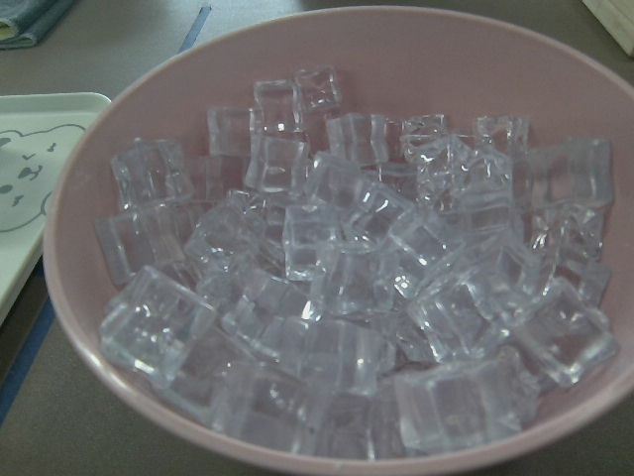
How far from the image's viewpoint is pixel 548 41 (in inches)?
6.83

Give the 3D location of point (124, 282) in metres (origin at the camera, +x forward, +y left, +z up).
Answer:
(0.163, 0.068, -0.015)

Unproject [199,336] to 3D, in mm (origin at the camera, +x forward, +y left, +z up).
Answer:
(128, 33, -27)

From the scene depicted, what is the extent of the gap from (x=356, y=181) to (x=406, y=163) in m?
0.038

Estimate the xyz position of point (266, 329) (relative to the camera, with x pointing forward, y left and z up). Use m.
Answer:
(0.147, 0.016, -0.028)

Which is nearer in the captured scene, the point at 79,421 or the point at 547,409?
the point at 547,409

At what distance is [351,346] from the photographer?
0.140 m

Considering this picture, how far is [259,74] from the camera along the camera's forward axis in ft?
0.701

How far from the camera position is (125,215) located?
16.9 centimetres

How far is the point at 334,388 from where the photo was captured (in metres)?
0.131

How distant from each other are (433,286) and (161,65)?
142 mm

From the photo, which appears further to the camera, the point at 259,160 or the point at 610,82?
the point at 259,160

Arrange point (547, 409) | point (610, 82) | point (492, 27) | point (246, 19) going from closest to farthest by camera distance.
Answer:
point (547, 409) < point (610, 82) < point (492, 27) < point (246, 19)

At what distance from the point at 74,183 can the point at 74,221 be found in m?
0.016

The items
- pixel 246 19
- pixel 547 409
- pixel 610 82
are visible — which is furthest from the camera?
pixel 246 19

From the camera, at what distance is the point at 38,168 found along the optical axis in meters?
0.314

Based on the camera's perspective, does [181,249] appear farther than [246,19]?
No

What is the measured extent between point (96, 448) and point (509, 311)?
0.173 m

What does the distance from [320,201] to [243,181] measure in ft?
0.124

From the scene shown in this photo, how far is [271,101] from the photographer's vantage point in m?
0.216

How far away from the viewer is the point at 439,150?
0.204 m

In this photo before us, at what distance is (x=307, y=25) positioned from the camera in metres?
0.205

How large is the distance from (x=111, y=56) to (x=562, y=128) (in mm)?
380
